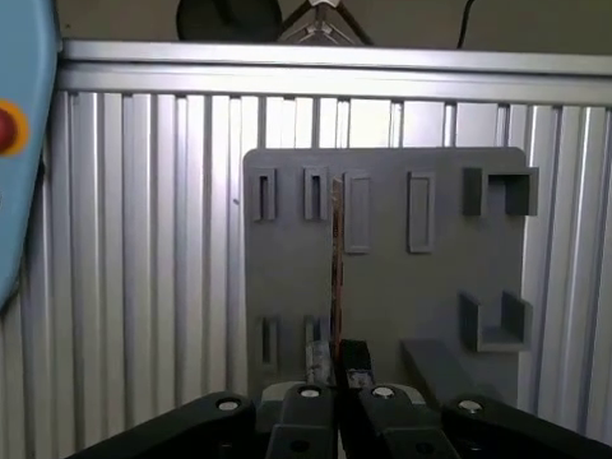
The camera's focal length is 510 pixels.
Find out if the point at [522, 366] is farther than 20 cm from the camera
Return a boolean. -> True
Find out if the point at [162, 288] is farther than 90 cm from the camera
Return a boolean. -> False
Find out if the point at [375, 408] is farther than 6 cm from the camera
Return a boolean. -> True
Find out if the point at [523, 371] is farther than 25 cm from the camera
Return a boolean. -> True
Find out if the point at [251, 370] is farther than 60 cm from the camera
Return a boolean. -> False
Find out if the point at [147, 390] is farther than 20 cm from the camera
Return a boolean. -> True
